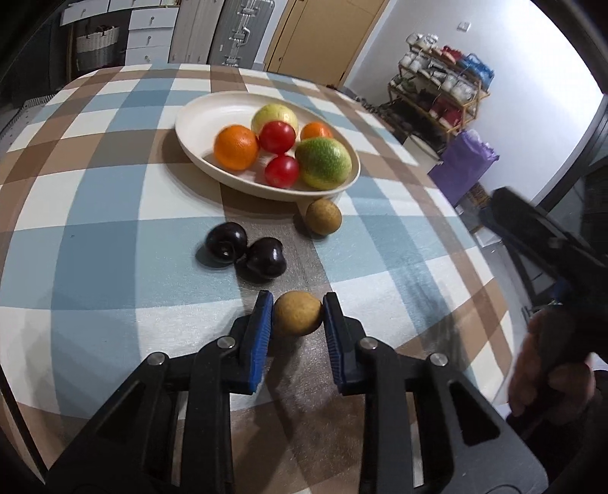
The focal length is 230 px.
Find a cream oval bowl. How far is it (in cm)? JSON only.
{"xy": [198, 114], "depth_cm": 21.1}
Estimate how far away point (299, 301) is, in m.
0.11
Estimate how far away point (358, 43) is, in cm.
177.1
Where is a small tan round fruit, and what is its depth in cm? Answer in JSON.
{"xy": [297, 312], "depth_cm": 11.0}
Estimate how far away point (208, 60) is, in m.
1.25
